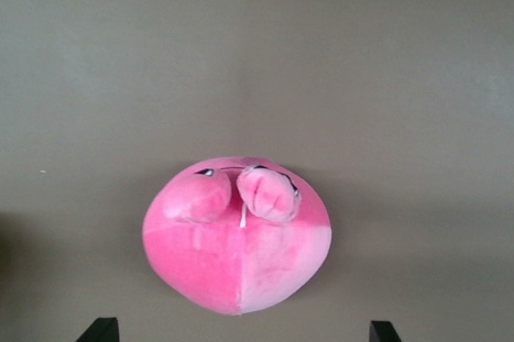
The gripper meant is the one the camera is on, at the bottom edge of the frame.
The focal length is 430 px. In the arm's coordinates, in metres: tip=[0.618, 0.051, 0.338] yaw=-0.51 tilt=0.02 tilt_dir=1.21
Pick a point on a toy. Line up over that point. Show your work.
Toy: pixel (236, 230)
Where the gripper would land: (262, 222)
Gap right in the picture ≈ -0.022 m
Gap up in the picture ≈ -0.006 m
Picture right, in the arm's axes = (cos(yaw), sin(yaw)) = (cos(-0.51), sin(-0.51)) = (0.873, -0.488)
Picture up, in the arm's axes = (-sin(yaw), cos(yaw)) = (0.488, 0.873)
Move = gap right × picture right + gap up × picture up = -0.022 × (0.873, -0.488) + (-0.006) × (0.488, 0.873) = (-0.022, 0.005) m
Target = tip + move = (0.618, 0.051) + (-0.022, 0.005) = (0.596, 0.056) m
Length of the move = √((-0.022)² + 0.005²) = 0.023 m
Lined up before moving (within 0.02 m)? 0.023 ≥ 0.02, so no
